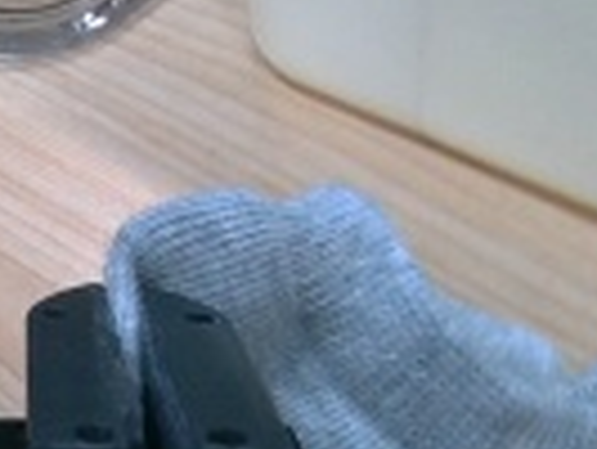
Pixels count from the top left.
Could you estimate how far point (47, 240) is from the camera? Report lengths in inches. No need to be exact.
8 inches.
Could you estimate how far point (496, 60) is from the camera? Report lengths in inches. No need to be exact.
8 inches.
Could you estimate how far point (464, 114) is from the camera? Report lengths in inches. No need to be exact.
8 inches.
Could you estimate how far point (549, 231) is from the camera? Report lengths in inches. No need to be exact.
8 inches.
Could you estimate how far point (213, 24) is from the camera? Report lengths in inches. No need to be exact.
10 inches.
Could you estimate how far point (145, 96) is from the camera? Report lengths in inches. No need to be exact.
9 inches.
